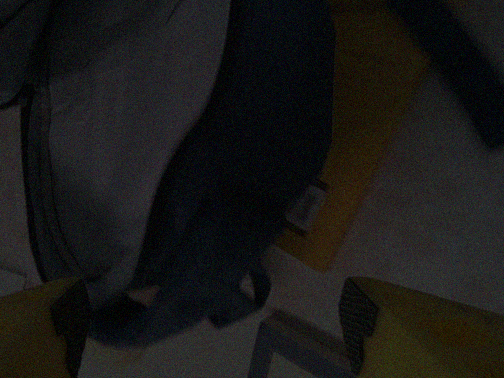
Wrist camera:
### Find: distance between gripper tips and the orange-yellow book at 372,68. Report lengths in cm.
19.1

